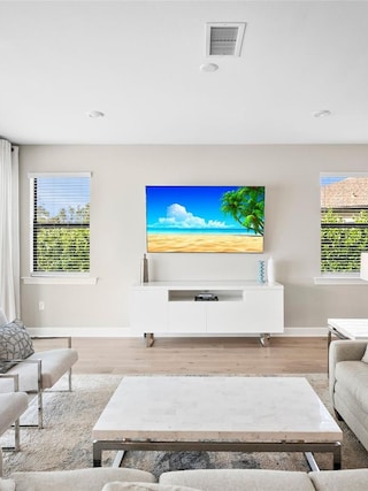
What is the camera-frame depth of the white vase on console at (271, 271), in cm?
453.1
